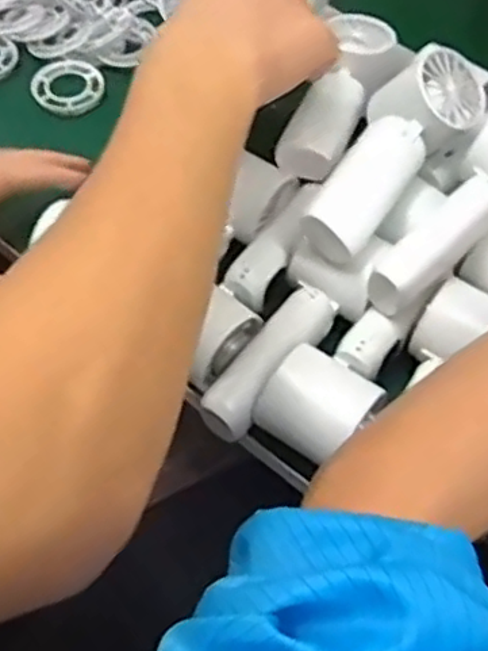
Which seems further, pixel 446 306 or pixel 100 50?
pixel 100 50

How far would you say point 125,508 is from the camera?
0.259 metres

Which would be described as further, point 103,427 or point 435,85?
point 435,85

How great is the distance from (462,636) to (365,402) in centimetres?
20.2

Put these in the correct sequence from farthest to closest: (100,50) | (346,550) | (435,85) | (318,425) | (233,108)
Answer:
1. (100,50)
2. (435,85)
3. (318,425)
4. (233,108)
5. (346,550)

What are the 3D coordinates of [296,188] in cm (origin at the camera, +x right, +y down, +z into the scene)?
(3.5, -8.9, 50.3)

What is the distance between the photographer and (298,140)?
495mm

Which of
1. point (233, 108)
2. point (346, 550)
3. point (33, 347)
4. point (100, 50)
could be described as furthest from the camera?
point (100, 50)

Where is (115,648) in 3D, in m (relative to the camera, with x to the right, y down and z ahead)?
(-0.107, 0.271, 0.652)

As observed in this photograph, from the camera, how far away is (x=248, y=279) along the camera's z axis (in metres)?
0.459

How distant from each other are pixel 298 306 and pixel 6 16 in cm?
36.7

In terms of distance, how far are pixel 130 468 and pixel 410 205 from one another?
0.977 feet

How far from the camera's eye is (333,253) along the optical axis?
44.5 centimetres

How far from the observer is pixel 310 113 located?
1.682 feet

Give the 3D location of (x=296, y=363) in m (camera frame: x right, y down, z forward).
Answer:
(0.030, 0.021, 0.430)

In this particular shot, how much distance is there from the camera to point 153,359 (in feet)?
0.879

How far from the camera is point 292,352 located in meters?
0.433

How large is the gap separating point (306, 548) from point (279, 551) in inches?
0.40

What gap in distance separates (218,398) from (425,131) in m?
0.206

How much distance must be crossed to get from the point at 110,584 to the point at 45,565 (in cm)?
46.0

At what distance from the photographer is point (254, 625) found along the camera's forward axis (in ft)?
0.763

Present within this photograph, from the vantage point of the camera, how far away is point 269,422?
0.424 metres

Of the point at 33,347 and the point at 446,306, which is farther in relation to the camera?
the point at 446,306
